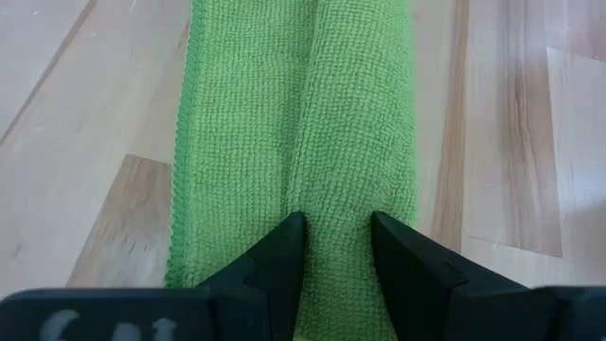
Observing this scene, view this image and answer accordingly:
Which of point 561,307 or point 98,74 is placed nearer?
point 561,307

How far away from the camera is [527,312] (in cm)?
3.9

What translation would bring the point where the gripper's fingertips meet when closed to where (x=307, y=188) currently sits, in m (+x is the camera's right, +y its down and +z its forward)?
(-0.010, -0.014, -0.004)

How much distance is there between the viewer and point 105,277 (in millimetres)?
95

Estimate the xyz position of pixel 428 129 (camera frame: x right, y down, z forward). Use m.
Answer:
(0.049, -0.018, 0.121)

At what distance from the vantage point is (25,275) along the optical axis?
93mm

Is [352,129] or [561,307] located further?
[352,129]

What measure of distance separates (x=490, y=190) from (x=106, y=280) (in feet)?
0.450

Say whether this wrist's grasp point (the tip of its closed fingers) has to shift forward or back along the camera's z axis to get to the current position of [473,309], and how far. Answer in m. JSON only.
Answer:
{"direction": "back", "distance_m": 0.060}

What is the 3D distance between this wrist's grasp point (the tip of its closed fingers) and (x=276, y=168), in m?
0.030

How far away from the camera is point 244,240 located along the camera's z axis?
0.340ft

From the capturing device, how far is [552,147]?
0.125 meters

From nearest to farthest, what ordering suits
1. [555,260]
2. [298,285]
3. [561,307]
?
1. [561,307]
2. [298,285]
3. [555,260]

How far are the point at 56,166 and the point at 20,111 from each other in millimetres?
26

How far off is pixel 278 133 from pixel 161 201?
4.8 centimetres

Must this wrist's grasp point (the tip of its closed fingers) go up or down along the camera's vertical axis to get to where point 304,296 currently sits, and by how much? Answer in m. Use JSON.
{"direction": "down", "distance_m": 0.020}

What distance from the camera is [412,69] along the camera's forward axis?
0.124m

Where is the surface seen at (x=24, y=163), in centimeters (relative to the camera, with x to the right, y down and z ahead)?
(-9.5, -0.4, 10.2)

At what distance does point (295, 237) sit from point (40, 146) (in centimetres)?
9.5

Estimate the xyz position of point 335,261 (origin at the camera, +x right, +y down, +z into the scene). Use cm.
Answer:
(1.0, 2.8, 9.9)

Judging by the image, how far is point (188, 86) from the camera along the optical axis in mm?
117

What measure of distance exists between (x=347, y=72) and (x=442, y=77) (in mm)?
47

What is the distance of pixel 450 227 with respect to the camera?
0.111 metres

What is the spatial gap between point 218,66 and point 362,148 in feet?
0.215

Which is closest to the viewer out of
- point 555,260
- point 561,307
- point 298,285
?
point 561,307

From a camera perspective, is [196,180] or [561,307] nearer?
[561,307]

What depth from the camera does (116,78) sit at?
0.114 metres
